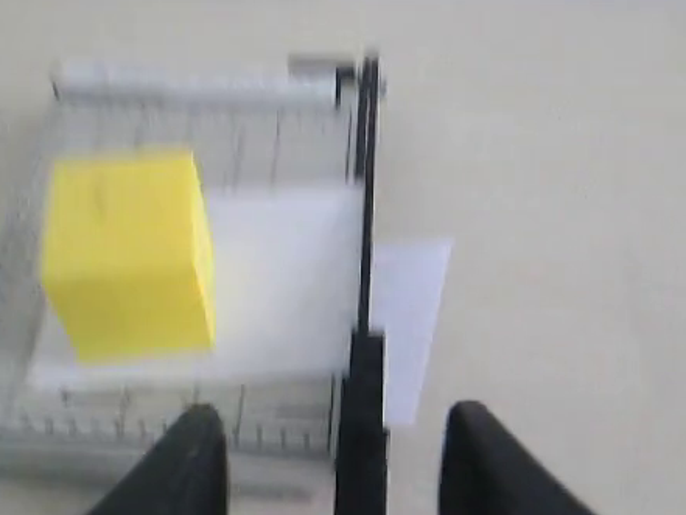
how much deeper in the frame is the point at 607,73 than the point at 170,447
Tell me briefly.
The depth of the point at 607,73 exceeds that of the point at 170,447 by 0.404 m.
